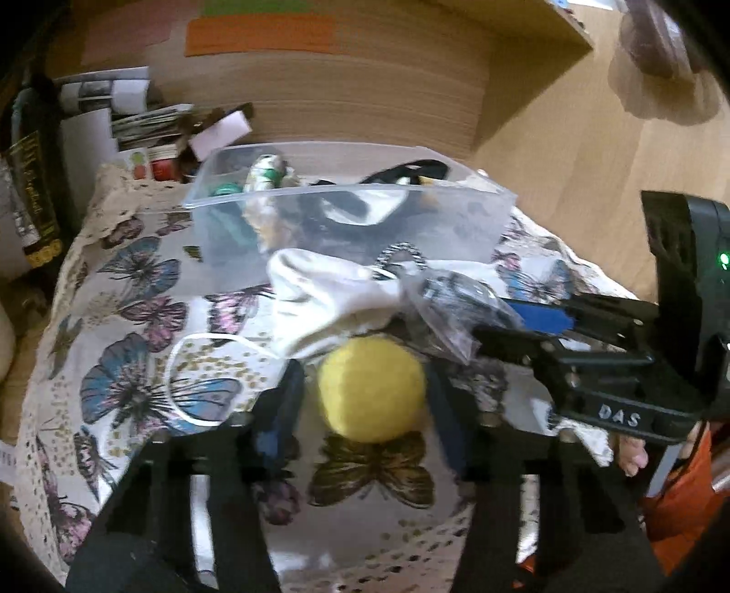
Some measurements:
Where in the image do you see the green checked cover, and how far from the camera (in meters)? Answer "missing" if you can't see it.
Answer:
missing
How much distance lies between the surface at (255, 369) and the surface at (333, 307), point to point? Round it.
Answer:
0.06 m.
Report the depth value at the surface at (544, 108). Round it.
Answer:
0.31 m.
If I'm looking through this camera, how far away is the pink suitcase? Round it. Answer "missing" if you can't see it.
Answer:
missing
